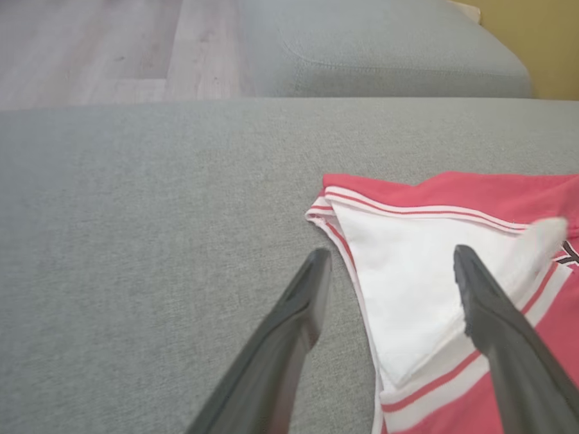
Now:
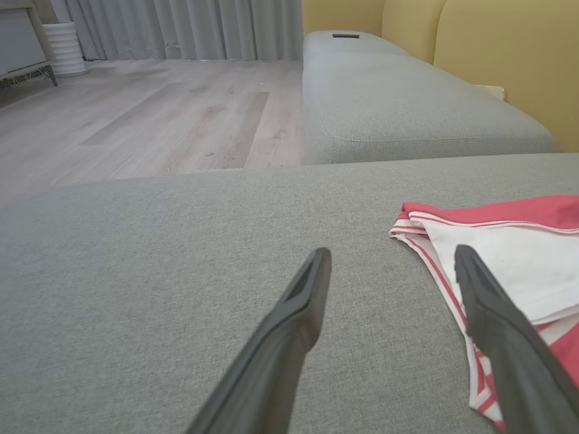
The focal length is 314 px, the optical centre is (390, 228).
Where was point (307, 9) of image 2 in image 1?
out of view
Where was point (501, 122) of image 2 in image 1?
[484, 54]
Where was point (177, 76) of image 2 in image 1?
out of view
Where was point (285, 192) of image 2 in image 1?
[267, 141]
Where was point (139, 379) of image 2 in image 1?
[148, 426]
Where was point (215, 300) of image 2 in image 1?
[219, 306]
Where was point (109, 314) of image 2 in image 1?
[72, 335]
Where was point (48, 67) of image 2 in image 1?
out of view
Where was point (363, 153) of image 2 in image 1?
[335, 81]
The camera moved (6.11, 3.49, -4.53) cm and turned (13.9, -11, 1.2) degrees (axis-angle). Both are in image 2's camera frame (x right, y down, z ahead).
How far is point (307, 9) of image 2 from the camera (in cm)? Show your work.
Same point in image 1: out of view, so can't triangulate
Estimated depth ≈ 237.4 cm
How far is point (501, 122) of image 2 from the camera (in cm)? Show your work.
Same point in image 1: (484, 54)
Lens distortion: small
Corrected for the turn = (484, 54) rotated by (-13.9, 11, -1.2) degrees = (538, 132)
Shift in x = 538 - 501 = 37 px
Pixels from centre = 538 - 390 = 148 px
Depth = (focal length * move right - pixels from centre * move ahead) / shift = (314 * 6.11 - 148 * (-4.53)) / 37 = (1918.54 - (-670.44)) / 37 = 2588.98 / 37 = 70.0 cm
